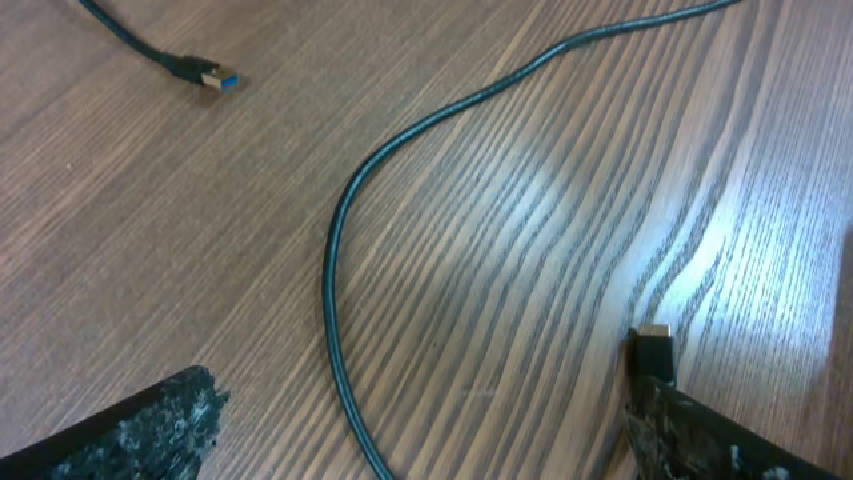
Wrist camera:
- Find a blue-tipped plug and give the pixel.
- (217, 79)
